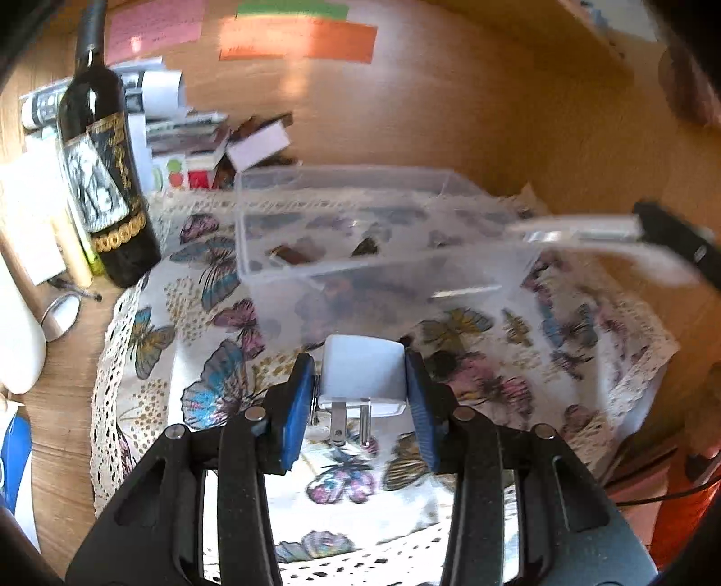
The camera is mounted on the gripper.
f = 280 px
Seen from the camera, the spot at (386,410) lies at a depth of 111 millimeters.
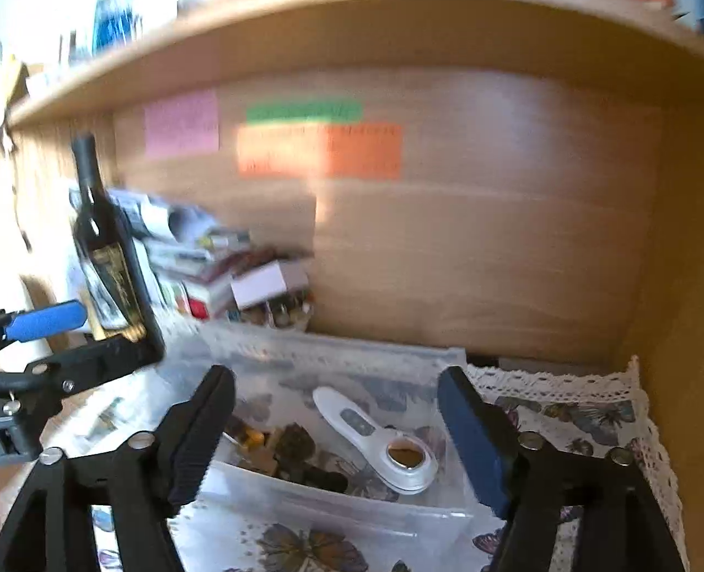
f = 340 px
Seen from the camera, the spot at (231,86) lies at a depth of 359 millimeters.
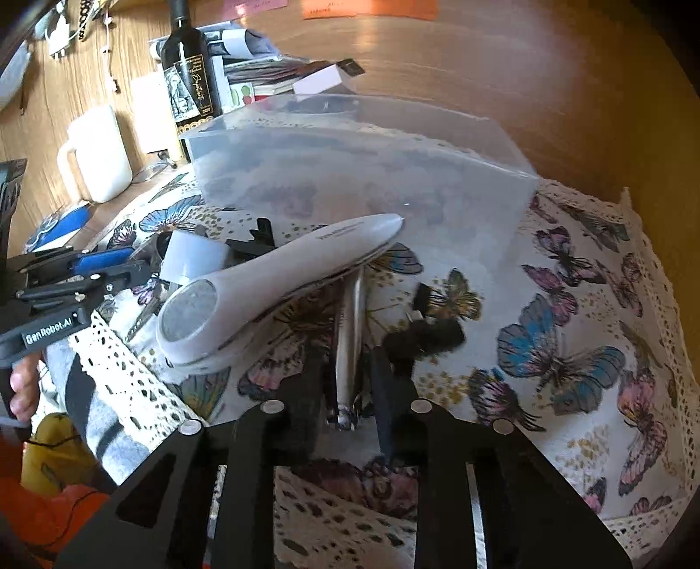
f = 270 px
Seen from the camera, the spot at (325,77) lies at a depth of 283 millimeters.
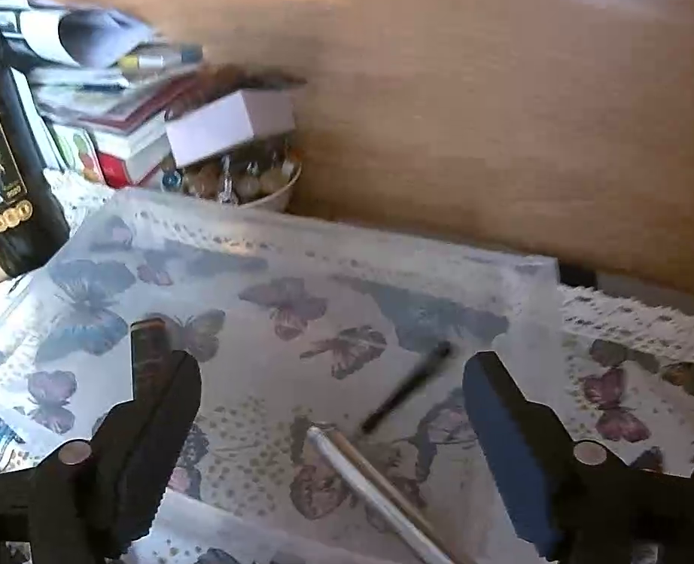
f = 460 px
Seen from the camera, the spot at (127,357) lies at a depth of 261 millimeters.
